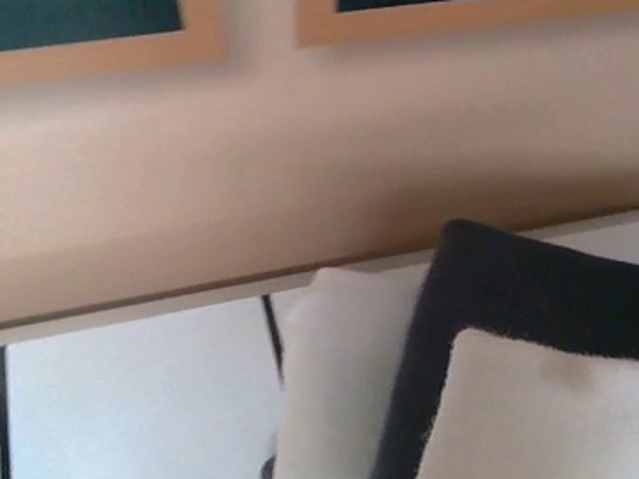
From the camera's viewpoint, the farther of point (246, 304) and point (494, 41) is point (246, 304).
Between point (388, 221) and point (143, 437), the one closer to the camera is point (143, 437).
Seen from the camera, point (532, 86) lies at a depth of 24.1 cm.
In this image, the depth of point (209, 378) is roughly 26.1 cm.
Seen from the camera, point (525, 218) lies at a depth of 31.3 cm.
